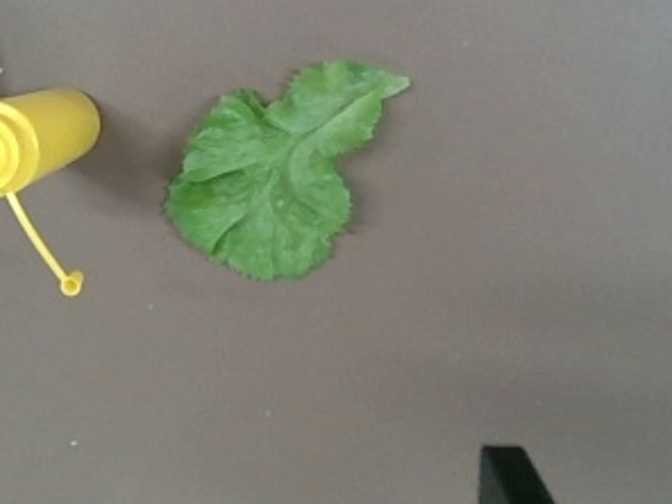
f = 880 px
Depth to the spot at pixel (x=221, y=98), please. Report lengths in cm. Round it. 55
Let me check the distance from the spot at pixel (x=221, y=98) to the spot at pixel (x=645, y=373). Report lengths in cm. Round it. 33
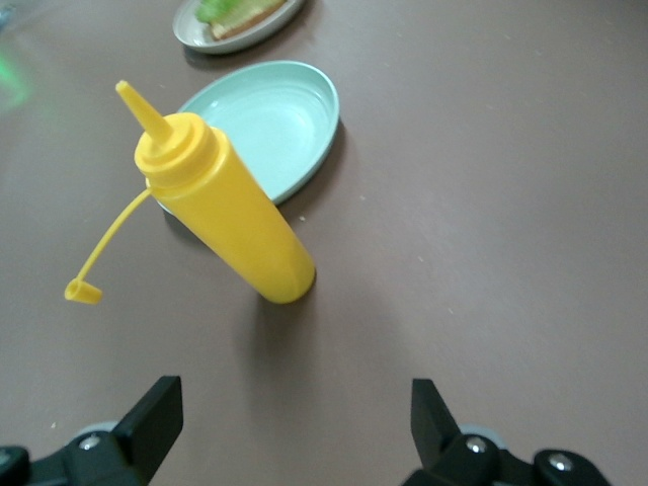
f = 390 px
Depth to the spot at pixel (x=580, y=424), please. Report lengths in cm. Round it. 20
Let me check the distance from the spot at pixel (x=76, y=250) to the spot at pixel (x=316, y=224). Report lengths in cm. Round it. 27
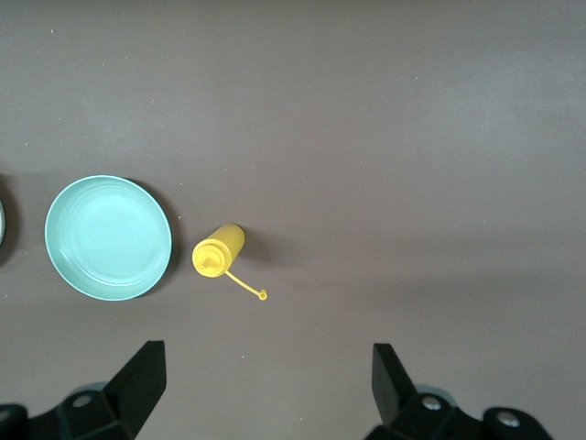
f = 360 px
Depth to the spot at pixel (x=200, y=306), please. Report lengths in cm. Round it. 58
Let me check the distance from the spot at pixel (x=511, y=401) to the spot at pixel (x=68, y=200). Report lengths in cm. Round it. 80
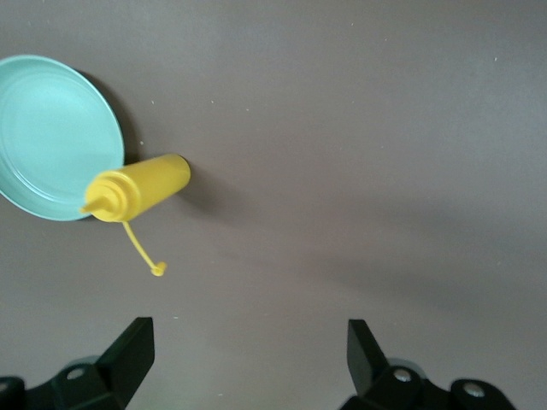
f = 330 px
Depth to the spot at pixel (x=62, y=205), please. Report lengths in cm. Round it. 44
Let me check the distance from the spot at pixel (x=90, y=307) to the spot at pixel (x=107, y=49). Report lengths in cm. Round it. 37
